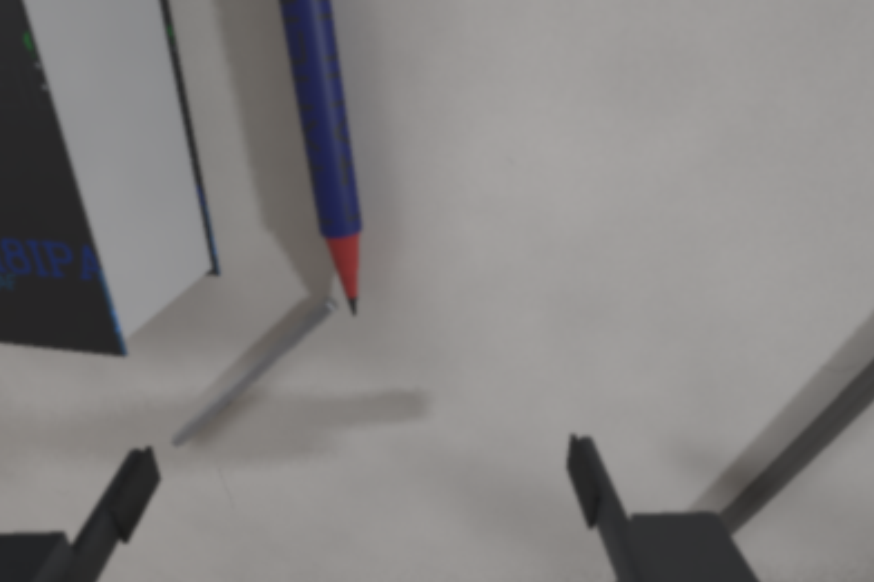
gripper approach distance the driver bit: 3 centimeters
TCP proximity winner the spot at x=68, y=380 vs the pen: The pen
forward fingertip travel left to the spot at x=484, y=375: 2 centimeters
